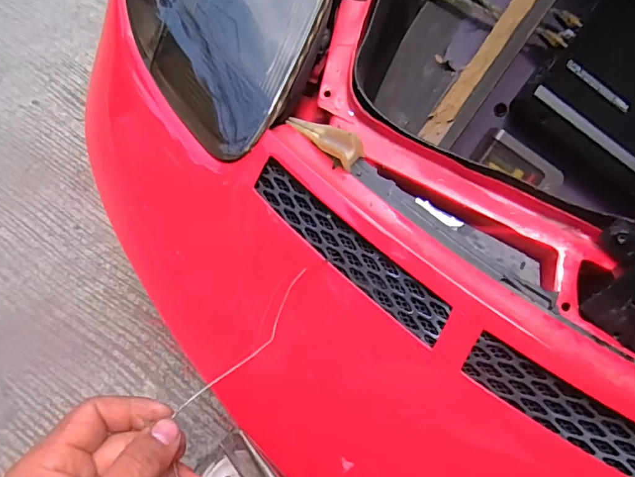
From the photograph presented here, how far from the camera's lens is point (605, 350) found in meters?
0.38

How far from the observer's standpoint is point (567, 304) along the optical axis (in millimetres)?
404

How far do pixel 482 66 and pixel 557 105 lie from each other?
137mm

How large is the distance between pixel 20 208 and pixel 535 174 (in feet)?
3.37

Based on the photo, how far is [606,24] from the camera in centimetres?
56.8

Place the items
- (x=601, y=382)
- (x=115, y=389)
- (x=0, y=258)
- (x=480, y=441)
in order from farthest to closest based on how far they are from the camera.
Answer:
(x=480, y=441) → (x=0, y=258) → (x=115, y=389) → (x=601, y=382)

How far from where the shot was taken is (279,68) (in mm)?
459

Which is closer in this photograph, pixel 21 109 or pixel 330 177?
pixel 330 177

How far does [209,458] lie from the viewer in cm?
79.5

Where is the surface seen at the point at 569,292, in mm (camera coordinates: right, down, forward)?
(221, 47, 406)

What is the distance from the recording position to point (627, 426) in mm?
350

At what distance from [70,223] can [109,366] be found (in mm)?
347

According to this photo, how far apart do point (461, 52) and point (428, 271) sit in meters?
0.37

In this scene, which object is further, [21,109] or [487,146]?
[21,109]

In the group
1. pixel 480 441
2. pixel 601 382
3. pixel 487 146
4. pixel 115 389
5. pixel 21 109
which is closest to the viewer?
pixel 601 382

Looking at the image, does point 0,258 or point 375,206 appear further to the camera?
point 0,258

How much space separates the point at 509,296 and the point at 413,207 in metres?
0.12

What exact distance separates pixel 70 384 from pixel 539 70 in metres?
0.92

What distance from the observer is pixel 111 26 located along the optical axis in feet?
1.92

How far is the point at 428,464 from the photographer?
139.9cm

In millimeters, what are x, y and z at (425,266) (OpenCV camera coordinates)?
(90, 24, 387)

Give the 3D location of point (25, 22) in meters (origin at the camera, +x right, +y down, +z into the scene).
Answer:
(-0.847, -0.626, 1.327)

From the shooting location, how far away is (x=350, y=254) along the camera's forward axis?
1.351ft
